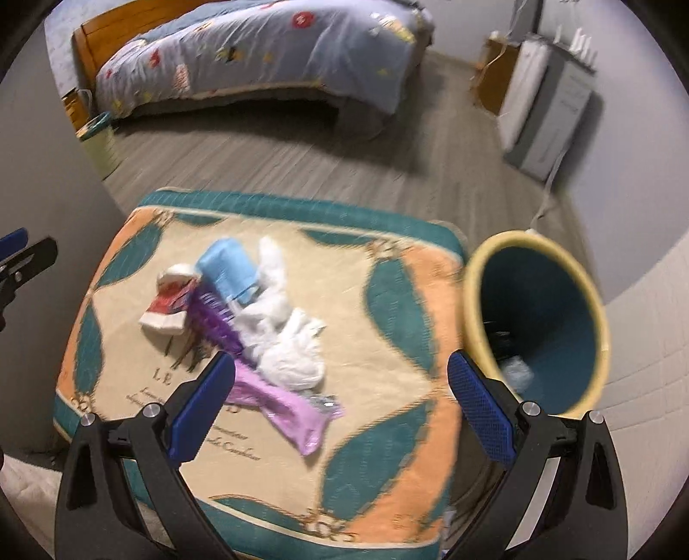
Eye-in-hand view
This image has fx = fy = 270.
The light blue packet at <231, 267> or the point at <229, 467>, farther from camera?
light blue packet at <231, 267>
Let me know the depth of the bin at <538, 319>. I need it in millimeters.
358
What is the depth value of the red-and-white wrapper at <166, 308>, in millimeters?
238
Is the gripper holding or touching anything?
No, its jaws are open and nothing is held between them.
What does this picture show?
A gripper's open jaws are above a patterned, cloth-covered surface with crumpled white items and colourful packets on it, in a room with a bed and an open bin.
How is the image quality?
The scene is evenly lit and clear enough to make out, but the picture looks somewhat soft.
